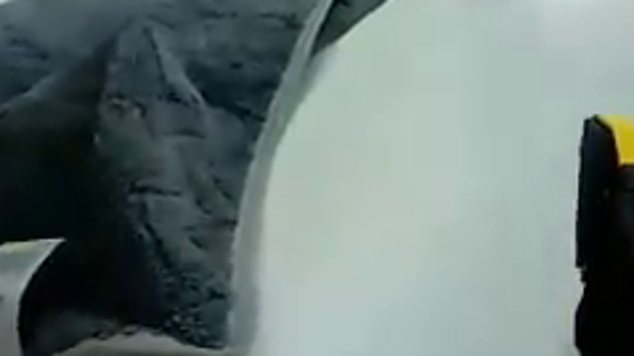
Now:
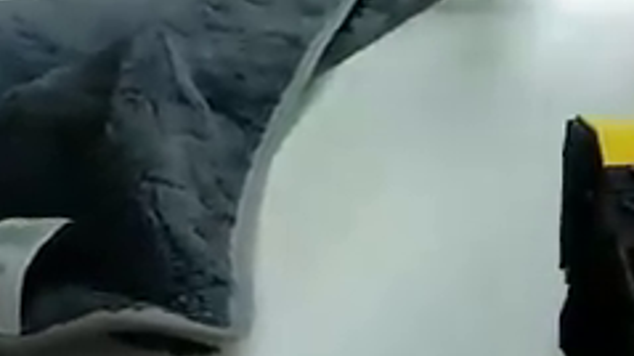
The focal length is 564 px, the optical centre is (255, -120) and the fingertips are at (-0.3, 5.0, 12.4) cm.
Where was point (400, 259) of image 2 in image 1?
[416, 247]
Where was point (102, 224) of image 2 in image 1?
[94, 242]
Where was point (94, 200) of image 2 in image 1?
[85, 217]
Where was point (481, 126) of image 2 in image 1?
[497, 89]
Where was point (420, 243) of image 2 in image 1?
[436, 226]
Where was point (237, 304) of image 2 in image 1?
[237, 316]
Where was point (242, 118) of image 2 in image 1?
[241, 108]
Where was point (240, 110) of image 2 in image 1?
[238, 100]
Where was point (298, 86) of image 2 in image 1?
[297, 67]
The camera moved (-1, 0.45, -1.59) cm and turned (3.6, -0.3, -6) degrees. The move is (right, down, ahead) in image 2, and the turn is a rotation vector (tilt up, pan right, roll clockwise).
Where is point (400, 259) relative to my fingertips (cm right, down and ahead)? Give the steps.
In image 1: (416, 247)
Lens distortion: noticeable, but triangulation still works here
Corrected for the turn = (416, 247) rotated by (-3.6, 0.3, 6) degrees = (384, 316)
Disparity in y = 316 - 259 = 57 px
Pixels from centre = 316 - (-120) = 436 px
Depth = (focal length * move down - pixels from centre * move ahead) / disparity = (564 * 0.45 - 436 * (-1.59)) / 57 = (253.8 - (-693.24)) / 57 = 947.04 / 57 = 16.6 cm
Right of the camera ~ 5.3 cm
Down from the camera ~ 13.8 cm
From the fingertips = (right, down, depth) - fingertips = (5.3, 13.8, 16.6) - (-0.3, 5.0, 12.4) = (5.6, 8.8, 4.2) cm
Between the fingers? no
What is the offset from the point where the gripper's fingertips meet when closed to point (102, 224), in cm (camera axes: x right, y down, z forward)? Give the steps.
In image 1: (94, 242)
Lens distortion: too large to triangulate
Depth by eye ~ 15.7 cm
Right of the camera ~ -5.1 cm
Down from the camera ~ 11.4 cm
From the fingertips = (right, down, depth) - fingertips = (-5.1, 11.4, 15.7) - (-0.3, 5.0, 12.4) = (-4.8, 6.4, 3.3) cm
Between the fingers? no
